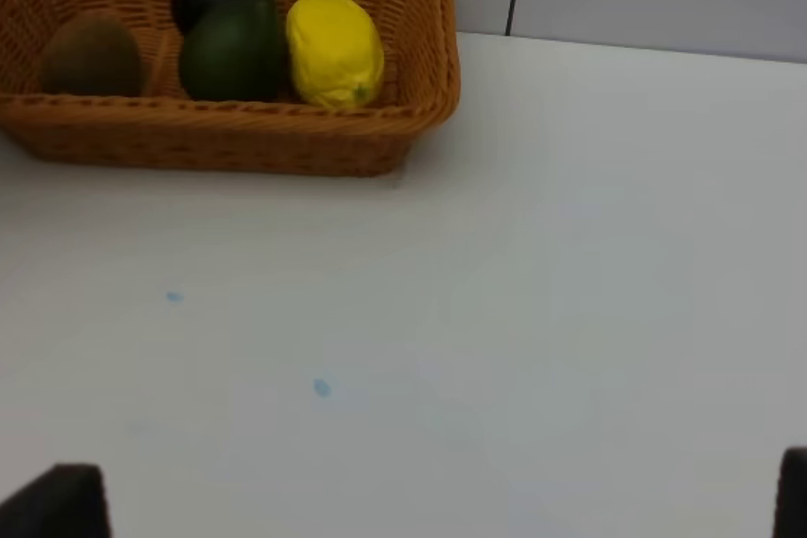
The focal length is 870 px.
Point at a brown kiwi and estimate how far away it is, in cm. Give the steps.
Position in the image: (92, 58)
Edge pixels: (43, 51), (140, 54)
Span in pixels = √((140 − 43)² + (54 − 51)²) = 97 px
Actual span ≈ 5.7 cm
Depth = focal length × actual span ÷ span in pixels = 870 × 5.7 ÷ 97 = 51.1 cm
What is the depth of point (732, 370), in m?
0.478
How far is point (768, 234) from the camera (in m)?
0.556
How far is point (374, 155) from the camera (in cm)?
54.3
